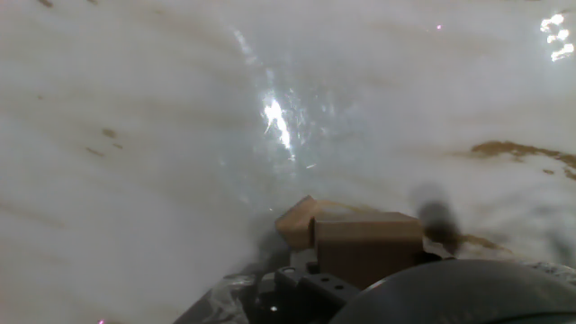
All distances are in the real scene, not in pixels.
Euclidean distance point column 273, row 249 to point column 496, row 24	23.1 centimeters
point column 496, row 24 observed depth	30.0 centimeters
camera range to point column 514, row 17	30.0 centimeters
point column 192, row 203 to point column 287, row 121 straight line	9.0 centimeters
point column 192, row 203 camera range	28.8 centimeters
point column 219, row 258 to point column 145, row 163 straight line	8.5 centimeters
